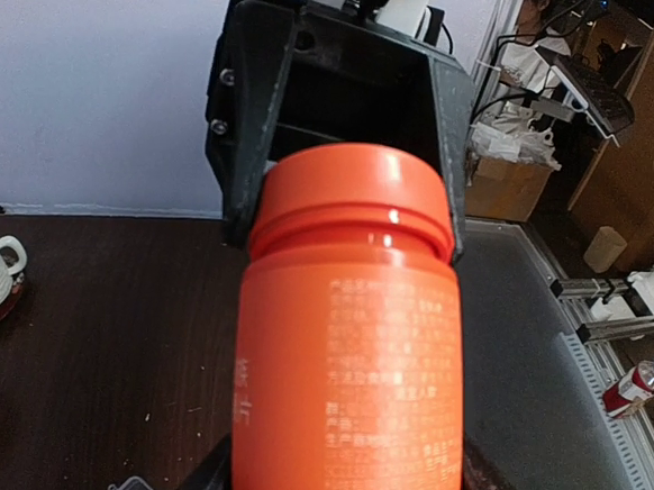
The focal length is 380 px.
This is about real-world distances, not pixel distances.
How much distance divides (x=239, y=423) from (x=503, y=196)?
2.629 ft

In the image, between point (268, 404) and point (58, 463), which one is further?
point (58, 463)

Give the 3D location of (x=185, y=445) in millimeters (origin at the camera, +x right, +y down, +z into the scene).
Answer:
(-157, 217, 355)

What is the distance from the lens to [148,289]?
509 millimetres

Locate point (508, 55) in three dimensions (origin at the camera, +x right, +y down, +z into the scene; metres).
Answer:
(0.301, -0.322, 0.533)

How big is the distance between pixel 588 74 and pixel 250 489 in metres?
0.700

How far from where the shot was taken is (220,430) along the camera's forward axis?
377mm

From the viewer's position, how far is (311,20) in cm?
11.7

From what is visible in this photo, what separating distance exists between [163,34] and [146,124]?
0.525 ft

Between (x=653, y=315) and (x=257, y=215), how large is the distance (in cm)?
91.0

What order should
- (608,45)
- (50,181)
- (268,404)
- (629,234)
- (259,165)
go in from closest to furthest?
(268,404) → (259,165) → (50,181) → (629,234) → (608,45)

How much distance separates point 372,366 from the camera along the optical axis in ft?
0.203

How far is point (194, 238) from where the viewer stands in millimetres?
602

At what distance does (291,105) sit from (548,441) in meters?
0.526

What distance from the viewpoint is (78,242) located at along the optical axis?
1.802ft

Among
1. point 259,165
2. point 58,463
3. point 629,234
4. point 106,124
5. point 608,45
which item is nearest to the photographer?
point 259,165

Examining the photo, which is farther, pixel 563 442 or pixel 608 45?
pixel 608 45

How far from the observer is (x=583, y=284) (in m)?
0.645

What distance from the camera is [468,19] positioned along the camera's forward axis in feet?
1.683

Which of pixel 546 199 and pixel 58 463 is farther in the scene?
pixel 546 199

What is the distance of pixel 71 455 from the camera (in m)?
0.310

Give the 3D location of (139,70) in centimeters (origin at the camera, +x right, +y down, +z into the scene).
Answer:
(-30.2, -28.2, 51.7)

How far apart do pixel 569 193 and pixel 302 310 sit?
338.2cm
